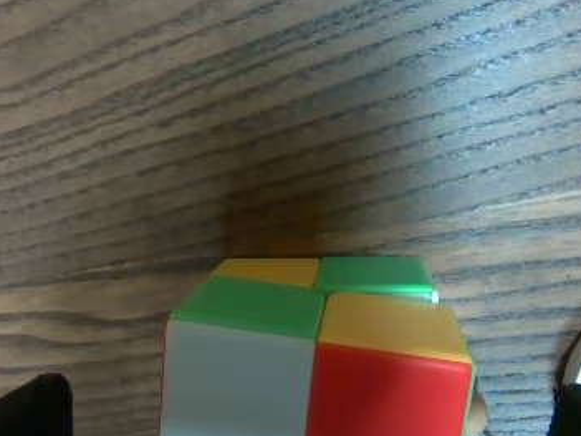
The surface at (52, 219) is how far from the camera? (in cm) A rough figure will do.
Depth: 14 cm.
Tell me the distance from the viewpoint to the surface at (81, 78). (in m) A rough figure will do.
That's 0.13 m.
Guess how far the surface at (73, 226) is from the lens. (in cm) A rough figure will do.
Around 14 cm.
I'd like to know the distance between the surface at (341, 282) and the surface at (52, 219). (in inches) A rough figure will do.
Around 3 in, point to point.
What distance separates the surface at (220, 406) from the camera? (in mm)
The surface at (220, 406) sits about 91 mm away.
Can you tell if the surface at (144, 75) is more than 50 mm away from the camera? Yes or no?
Yes
